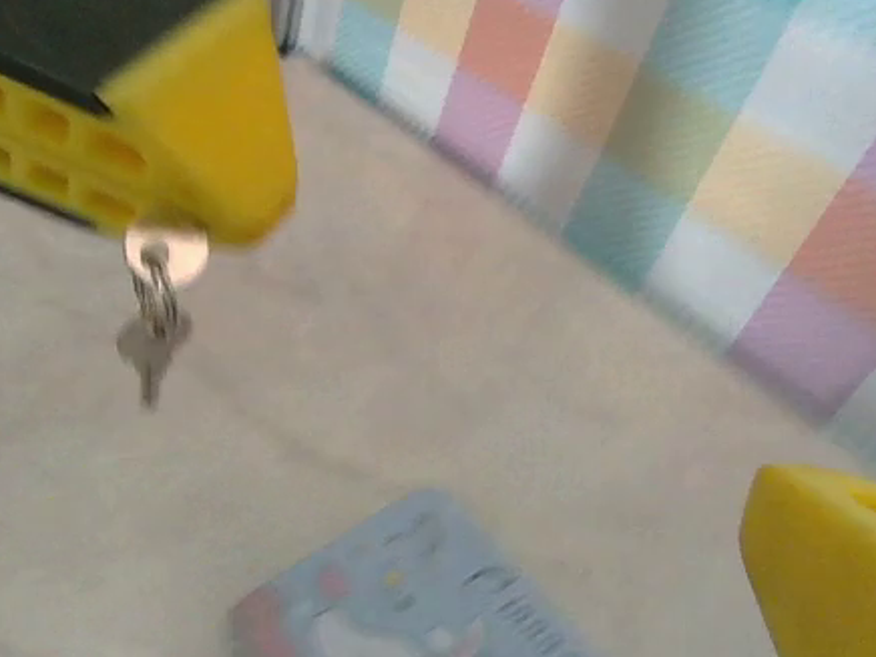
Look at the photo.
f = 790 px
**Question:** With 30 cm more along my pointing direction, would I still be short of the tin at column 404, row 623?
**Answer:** No.

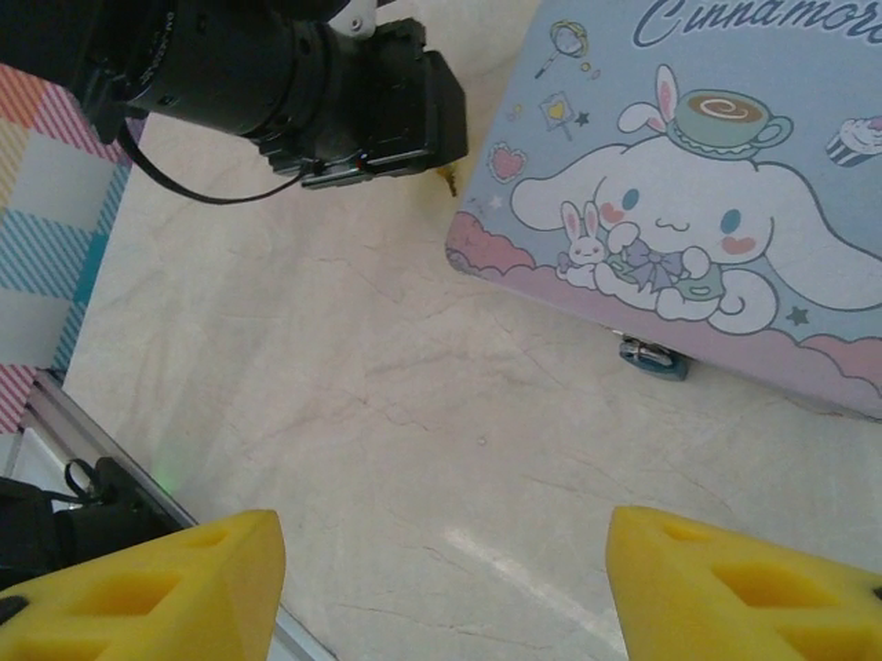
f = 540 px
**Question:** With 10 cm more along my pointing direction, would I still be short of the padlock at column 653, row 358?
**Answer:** Yes.

